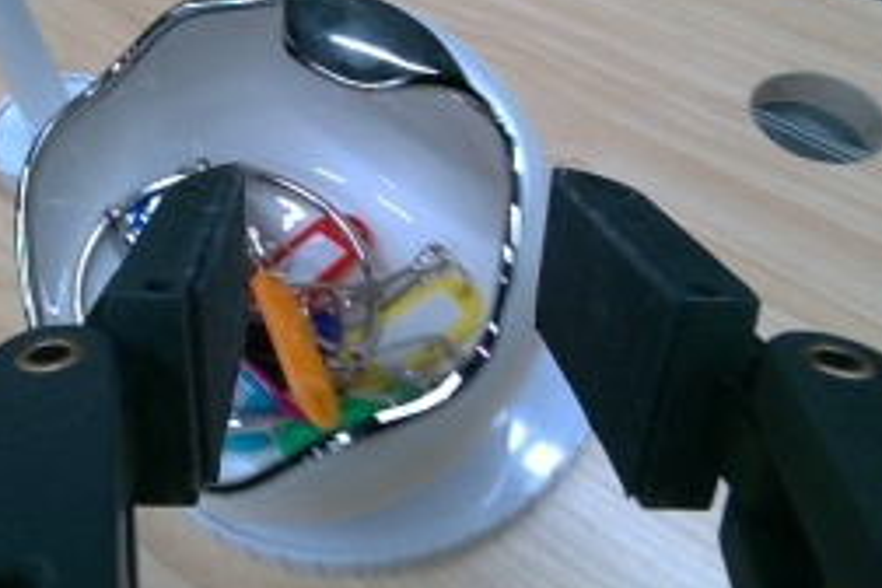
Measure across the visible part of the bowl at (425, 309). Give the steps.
Actual size ~ 16.6 cm
Opposite edges: (131, 46), (524, 506)
Apparent size = sqrt((524 - 131)**2 + (506 - 46)**2) = 605 px
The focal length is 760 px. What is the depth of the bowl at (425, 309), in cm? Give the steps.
Distance from the camera = focal length * actual size / apparent size = 760 * 16.6 / 605 = 20.9 cm
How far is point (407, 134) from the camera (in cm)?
21.8
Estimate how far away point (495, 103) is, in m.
0.166
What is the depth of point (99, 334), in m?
0.074
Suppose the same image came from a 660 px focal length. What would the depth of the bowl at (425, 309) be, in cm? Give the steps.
Distance from the camera = focal length * actual size / apparent size = 660 * 16.6 / 605 = 18.1 cm
